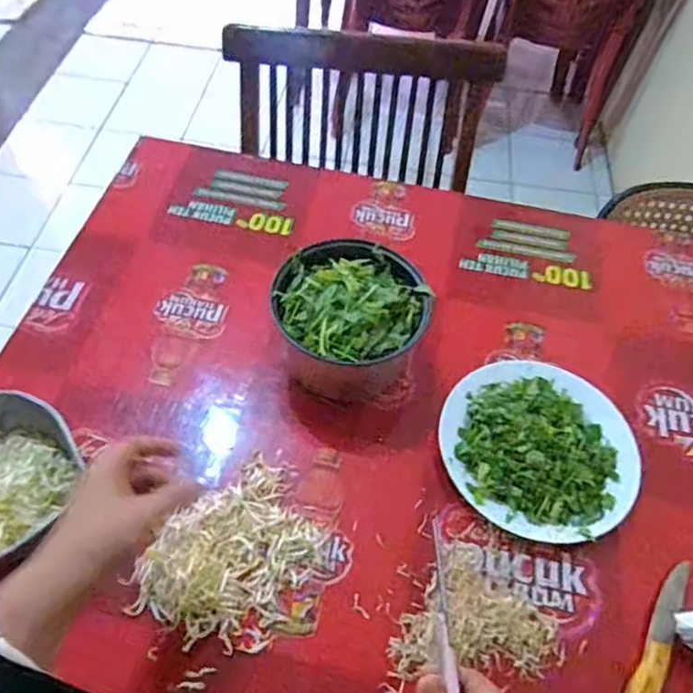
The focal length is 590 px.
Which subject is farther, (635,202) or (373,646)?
(635,202)

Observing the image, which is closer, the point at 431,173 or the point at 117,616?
the point at 117,616

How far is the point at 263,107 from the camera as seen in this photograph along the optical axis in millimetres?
1007

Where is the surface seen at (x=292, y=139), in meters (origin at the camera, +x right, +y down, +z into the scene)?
(-0.093, -0.359, 1.034)

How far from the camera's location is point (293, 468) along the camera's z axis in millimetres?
657

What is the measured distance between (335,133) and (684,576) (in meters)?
0.824

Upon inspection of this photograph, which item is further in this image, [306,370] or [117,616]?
[306,370]

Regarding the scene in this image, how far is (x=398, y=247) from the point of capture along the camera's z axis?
0.859 m

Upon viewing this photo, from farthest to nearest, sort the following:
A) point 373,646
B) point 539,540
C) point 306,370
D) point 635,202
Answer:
point 635,202 → point 306,370 → point 539,540 → point 373,646

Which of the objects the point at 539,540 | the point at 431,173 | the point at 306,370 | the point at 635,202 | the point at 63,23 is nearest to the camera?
the point at 539,540

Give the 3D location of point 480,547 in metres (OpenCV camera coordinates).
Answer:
(0.140, 0.210, 0.620)

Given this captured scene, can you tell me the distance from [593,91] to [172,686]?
6.909ft

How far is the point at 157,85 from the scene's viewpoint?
213.9cm

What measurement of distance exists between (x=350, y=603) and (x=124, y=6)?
2.359 m

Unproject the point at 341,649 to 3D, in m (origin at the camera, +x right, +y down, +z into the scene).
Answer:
(-0.005, 0.285, 0.555)

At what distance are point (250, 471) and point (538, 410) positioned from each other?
33.4 cm

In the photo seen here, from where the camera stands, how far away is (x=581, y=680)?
1.822 ft

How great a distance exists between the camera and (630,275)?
0.843 meters

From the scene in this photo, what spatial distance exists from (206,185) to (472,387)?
50.9cm

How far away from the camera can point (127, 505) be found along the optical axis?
437mm

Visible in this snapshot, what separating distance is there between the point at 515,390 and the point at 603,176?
1.686 metres

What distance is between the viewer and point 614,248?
34.35 inches

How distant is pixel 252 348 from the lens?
74.2 centimetres
